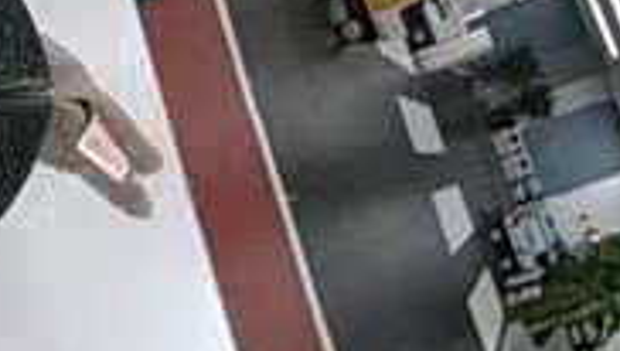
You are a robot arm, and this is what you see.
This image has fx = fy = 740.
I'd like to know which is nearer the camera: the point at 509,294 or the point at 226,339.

The closer one is the point at 226,339.

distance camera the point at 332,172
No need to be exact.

Looks like 14ft.

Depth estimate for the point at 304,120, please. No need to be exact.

13ft.

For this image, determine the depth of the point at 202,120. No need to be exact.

The point at 202,120 sits about 9ft away.

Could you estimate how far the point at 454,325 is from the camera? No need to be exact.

It's 19ft away.

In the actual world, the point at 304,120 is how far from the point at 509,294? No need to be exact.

Around 19ft.

